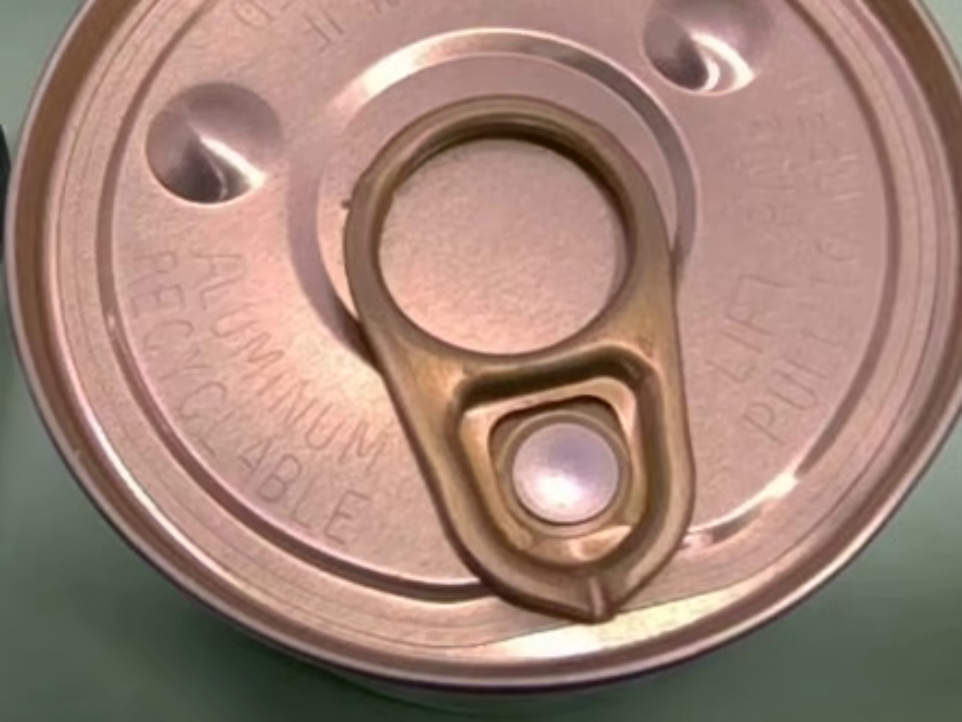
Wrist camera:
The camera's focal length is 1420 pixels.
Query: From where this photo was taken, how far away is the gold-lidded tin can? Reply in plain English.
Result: Somewhere near 3.8 in.
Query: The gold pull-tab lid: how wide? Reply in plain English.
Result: Looks like 0.8 in.
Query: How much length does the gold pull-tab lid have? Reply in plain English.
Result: 1.4 in end to end.
